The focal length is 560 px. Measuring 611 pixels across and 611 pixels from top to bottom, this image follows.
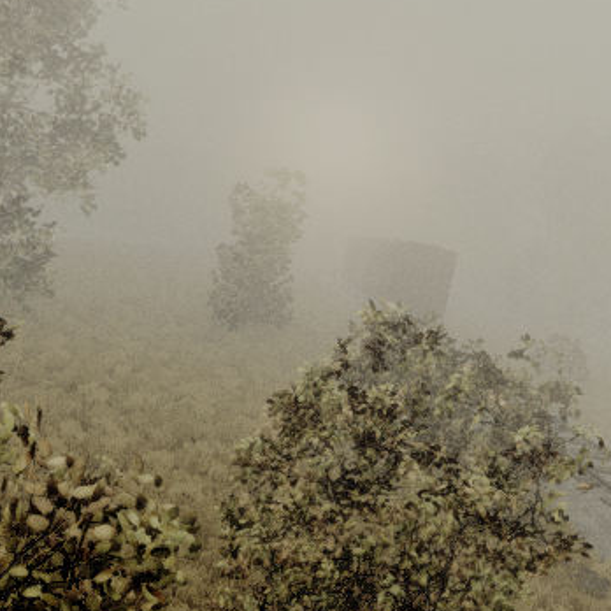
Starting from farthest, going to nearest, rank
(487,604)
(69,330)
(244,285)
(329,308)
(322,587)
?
(329,308)
(244,285)
(69,330)
(322,587)
(487,604)

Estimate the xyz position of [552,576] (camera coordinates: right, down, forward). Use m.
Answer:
(3.95, 4.38, 9.94)

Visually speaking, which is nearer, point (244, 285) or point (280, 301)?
point (244, 285)

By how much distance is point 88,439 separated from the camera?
10.3 m

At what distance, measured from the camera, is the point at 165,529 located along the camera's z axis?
3680 millimetres

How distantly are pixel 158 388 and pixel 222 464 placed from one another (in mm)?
4821

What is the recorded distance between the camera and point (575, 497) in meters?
13.3

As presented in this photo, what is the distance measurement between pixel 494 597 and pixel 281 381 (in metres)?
13.7

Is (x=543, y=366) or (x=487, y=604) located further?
(x=543, y=366)

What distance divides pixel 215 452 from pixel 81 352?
627 centimetres

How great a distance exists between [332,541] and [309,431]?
43.0 inches

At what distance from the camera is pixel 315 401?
19.6 feet

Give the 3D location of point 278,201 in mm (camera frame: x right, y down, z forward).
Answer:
(-1300, -4709, 24896)

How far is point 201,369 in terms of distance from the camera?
16924 millimetres

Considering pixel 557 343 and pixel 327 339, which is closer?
pixel 327 339

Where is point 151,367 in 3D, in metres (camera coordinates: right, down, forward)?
(-4.53, 1.80, 16.15)

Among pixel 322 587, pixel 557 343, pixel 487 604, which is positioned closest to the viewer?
pixel 487 604

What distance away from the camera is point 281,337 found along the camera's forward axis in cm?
2485
